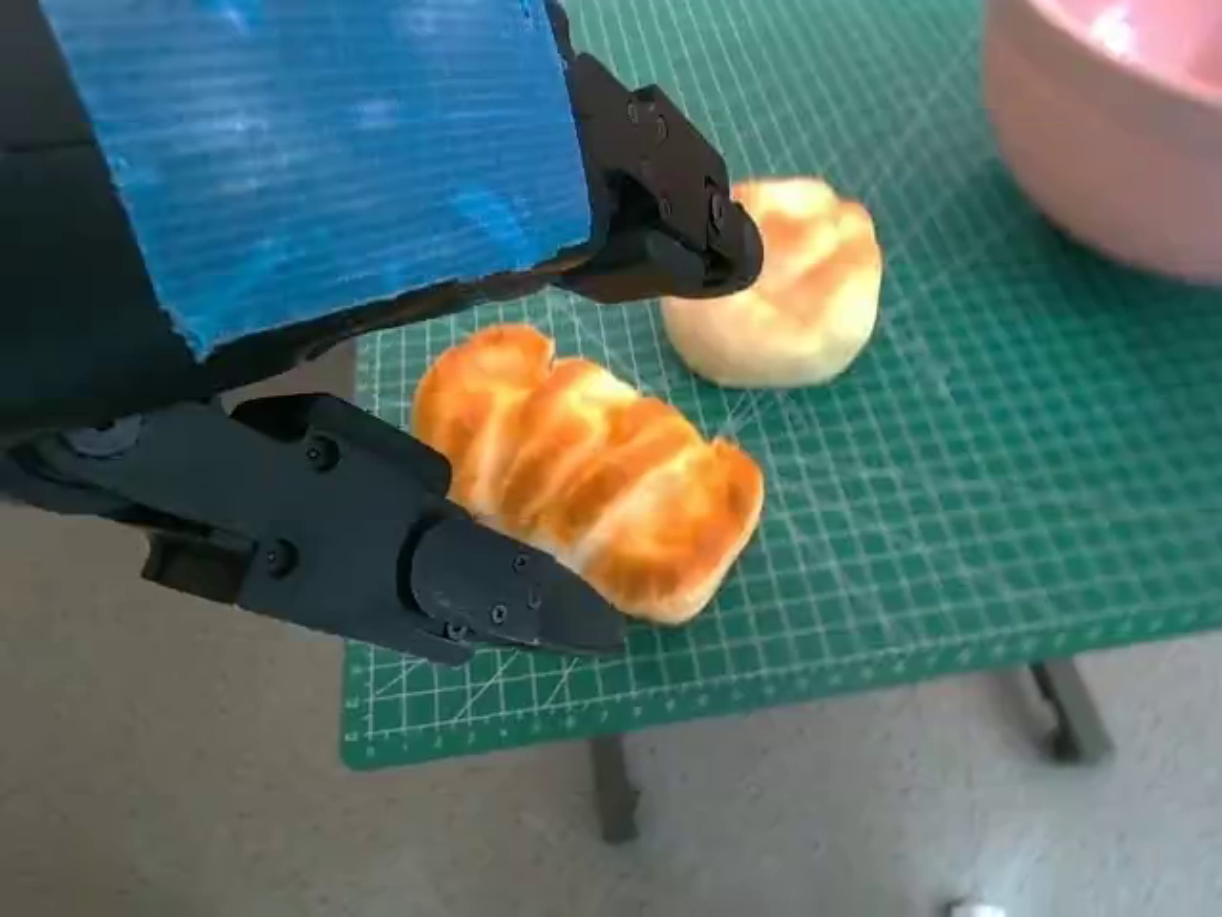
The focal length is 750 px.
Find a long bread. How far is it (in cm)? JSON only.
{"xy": [583, 469], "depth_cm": 18.6}
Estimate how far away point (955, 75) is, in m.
0.352
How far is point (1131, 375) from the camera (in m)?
0.259
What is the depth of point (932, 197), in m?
0.310
